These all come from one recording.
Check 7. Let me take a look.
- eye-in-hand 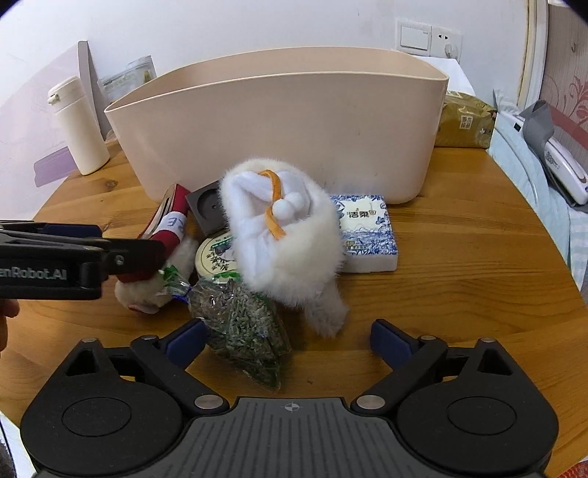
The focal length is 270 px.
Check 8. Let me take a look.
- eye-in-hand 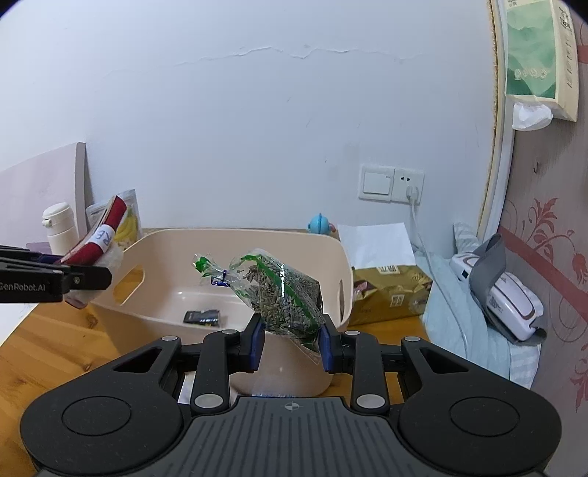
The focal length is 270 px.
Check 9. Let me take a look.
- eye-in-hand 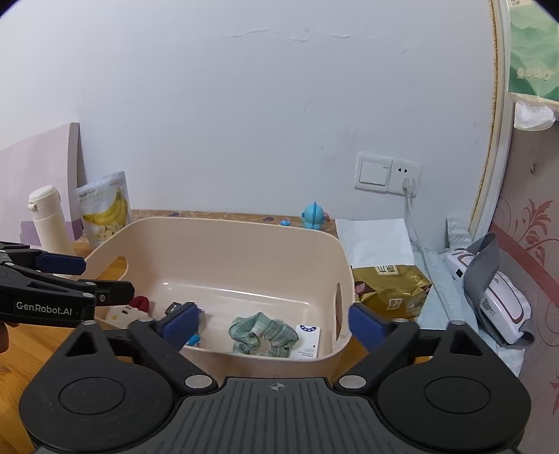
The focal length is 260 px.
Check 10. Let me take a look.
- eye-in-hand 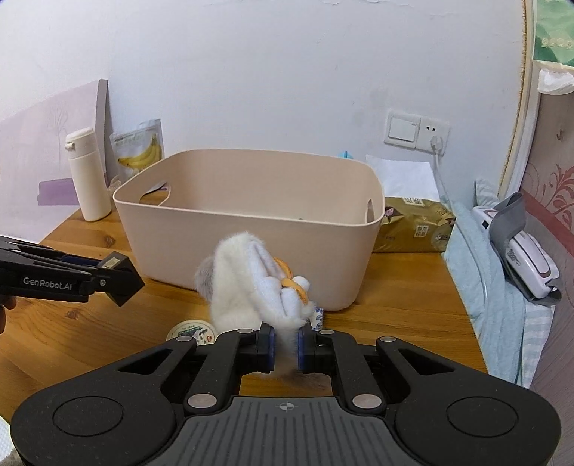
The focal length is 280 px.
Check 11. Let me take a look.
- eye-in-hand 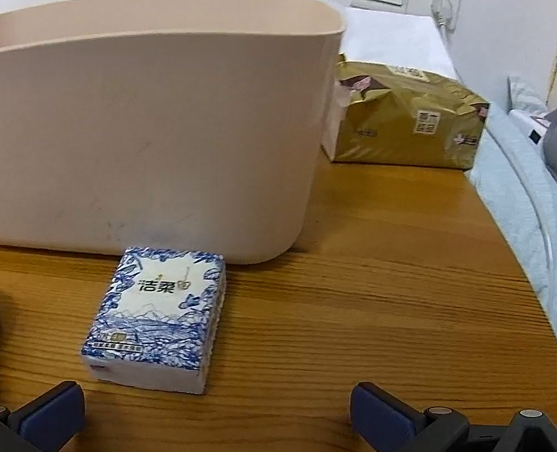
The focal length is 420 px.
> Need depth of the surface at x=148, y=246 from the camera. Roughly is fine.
~0.19 m
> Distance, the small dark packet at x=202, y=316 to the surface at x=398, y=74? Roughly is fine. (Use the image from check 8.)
~0.67 m
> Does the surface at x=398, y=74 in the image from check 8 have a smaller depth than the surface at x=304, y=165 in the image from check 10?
no
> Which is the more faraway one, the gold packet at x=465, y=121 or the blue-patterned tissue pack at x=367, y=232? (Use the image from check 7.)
the gold packet
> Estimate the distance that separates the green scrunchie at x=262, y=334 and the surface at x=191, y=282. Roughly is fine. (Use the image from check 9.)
~0.19 m
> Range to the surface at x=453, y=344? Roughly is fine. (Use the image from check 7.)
~0.14 m
